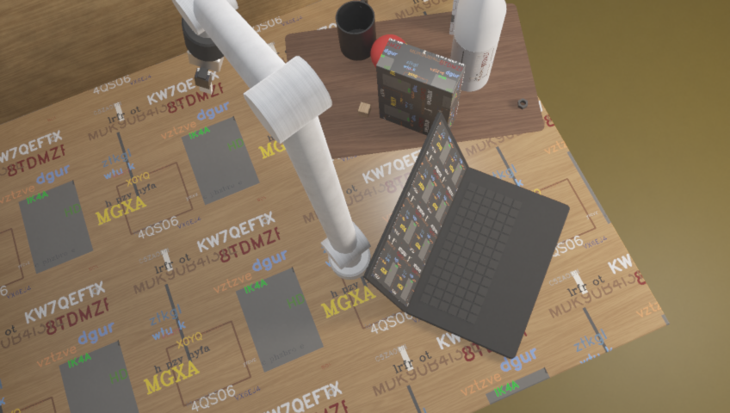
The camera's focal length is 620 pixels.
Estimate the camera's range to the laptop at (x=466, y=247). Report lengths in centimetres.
The distance from the camera to the laptop at (x=466, y=247) comes out to 122 centimetres.

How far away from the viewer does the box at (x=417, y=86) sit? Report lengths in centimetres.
From the viewpoint of this photo, the box at (x=417, y=86) is 113 centimetres away.

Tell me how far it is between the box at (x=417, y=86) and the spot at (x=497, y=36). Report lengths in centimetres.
A string stretched from the box at (x=417, y=86) to the spot at (x=497, y=36) would measure 19 centimetres.

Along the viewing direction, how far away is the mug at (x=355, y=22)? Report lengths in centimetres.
The mug at (x=355, y=22) is at a depth of 137 centimetres.

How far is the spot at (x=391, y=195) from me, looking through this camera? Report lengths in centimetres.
From the viewpoint of this photo, the spot at (x=391, y=195) is 127 centimetres away.

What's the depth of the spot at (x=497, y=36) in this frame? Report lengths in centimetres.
The spot at (x=497, y=36) is at a depth of 117 centimetres.

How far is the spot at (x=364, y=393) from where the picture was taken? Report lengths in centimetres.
The depth of the spot at (x=364, y=393) is 115 centimetres.

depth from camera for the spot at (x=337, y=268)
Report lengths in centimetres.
The depth of the spot at (x=337, y=268) is 120 centimetres.

